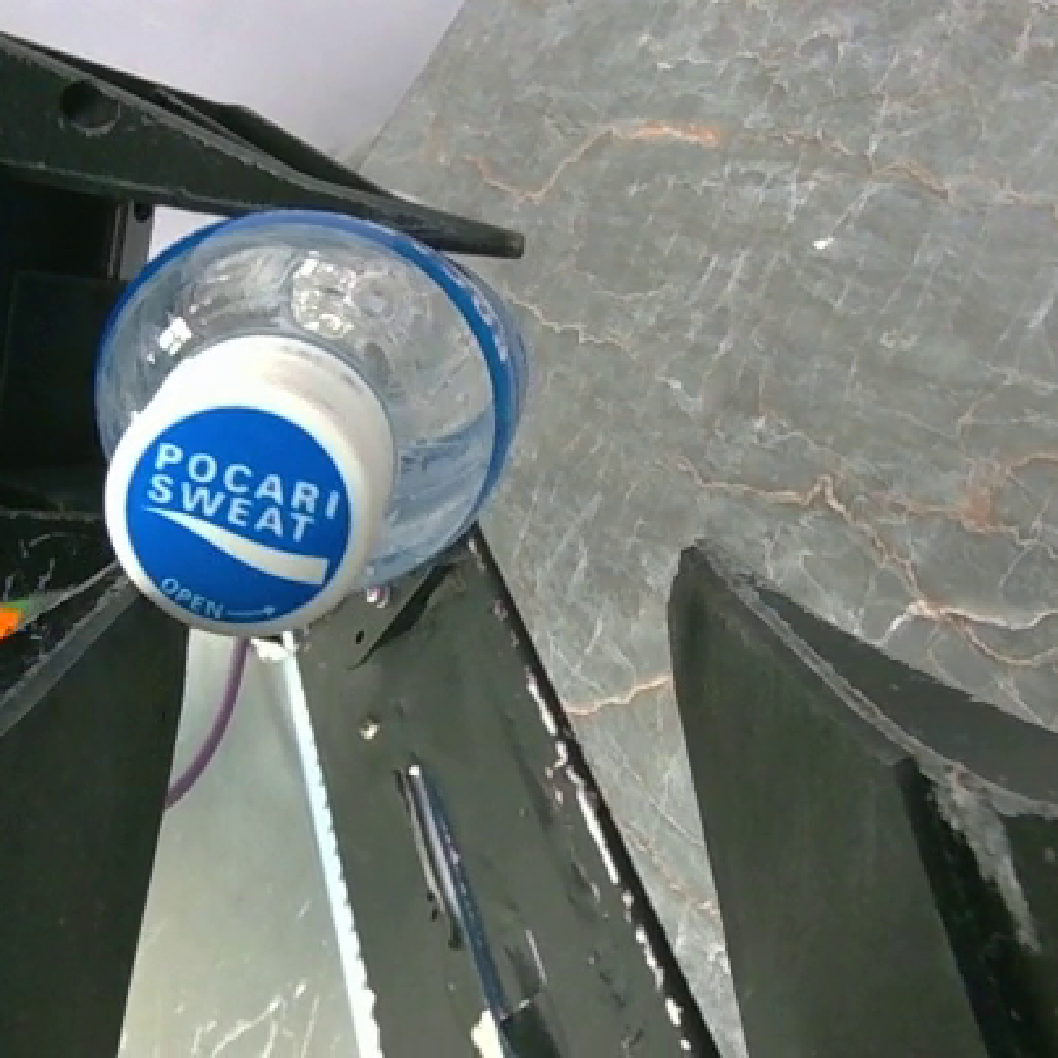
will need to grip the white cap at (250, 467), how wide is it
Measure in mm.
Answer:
About 29 millimetres.
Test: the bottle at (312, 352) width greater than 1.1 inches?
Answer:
Yes.
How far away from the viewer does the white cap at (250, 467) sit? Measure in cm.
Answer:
Roughly 12.0 centimetres from the viewpoint.
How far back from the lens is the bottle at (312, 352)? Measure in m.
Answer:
It's 0.133 metres away.
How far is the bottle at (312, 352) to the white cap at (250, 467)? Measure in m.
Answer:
About 0.019 metres apart.
